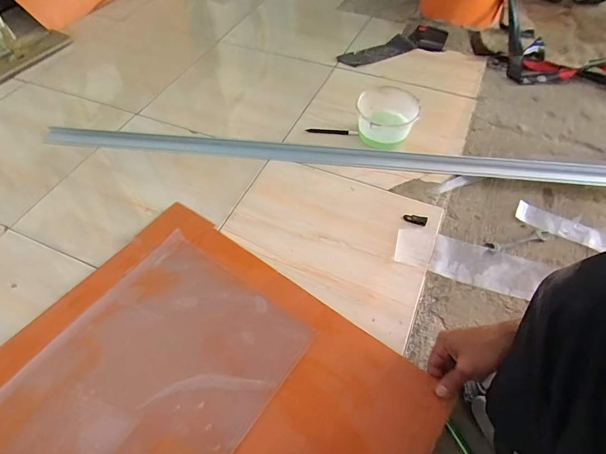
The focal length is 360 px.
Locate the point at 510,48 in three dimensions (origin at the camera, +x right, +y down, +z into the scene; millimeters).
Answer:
(644, -554, 1131)

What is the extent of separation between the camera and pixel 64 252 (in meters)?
0.702

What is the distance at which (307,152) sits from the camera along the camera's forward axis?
836 millimetres

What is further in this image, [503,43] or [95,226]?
[503,43]

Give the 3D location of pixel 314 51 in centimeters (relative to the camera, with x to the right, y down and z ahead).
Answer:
(3.5, -53.8, 111.7)

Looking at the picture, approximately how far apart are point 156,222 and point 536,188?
2.656 ft

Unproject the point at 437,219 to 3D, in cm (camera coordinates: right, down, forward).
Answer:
(26.9, -1.5, 72.8)

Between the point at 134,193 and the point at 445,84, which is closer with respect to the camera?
the point at 134,193

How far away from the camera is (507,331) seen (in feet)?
1.511

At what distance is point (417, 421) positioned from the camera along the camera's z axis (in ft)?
1.596

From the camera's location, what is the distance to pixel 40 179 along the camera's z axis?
80.9cm

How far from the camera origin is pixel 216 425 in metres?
0.496

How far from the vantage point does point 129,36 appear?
1.163m

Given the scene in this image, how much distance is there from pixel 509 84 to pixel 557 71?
151 millimetres

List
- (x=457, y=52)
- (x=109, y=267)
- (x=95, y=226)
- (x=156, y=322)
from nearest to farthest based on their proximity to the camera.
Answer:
1. (x=156, y=322)
2. (x=109, y=267)
3. (x=95, y=226)
4. (x=457, y=52)

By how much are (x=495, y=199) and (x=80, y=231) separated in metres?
0.865

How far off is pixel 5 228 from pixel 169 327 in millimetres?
437

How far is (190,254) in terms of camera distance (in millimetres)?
662

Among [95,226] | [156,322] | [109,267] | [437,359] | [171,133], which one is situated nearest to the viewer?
[437,359]

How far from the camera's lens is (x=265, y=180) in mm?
780

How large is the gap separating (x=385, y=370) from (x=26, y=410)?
20.05 inches

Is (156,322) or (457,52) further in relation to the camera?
(457,52)

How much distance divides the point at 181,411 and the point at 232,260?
9.79 inches
